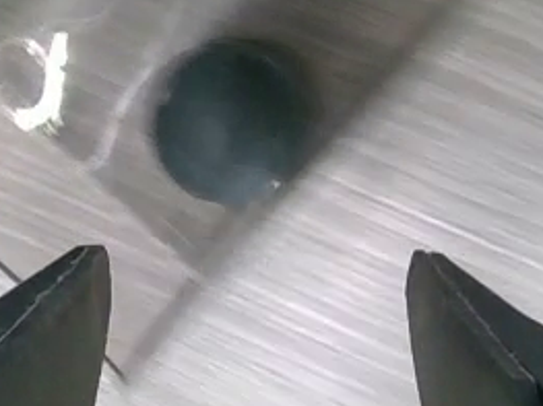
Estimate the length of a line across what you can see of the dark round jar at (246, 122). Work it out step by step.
Actual size ≈ 4.6 cm
Opposite edges: (157, 102), (308, 137)
Size in pixels = √((308 − 157)² + (137 − 102)²) = 155 px
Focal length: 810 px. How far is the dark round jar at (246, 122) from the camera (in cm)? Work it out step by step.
Distance = focal length × actual size / size in pixels = 810 × 4.6 / 155 = 24.0 cm
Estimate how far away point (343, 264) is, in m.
0.26
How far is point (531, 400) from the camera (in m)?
0.08
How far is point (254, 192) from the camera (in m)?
0.23
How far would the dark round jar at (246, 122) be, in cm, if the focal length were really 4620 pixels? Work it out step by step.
Distance = focal length × actual size / size in pixels = 4620 × 4.6 / 155 = 137.1 cm
